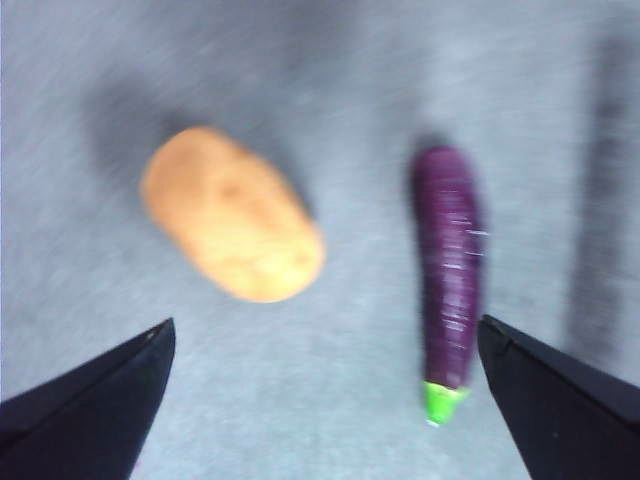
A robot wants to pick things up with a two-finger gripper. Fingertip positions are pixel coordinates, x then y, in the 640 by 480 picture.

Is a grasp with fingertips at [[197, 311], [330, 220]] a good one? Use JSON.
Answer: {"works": true}

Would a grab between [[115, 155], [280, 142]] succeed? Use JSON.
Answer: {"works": false, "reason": "slips"}

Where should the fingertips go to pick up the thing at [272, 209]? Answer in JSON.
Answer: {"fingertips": [[173, 275], [287, 170]]}

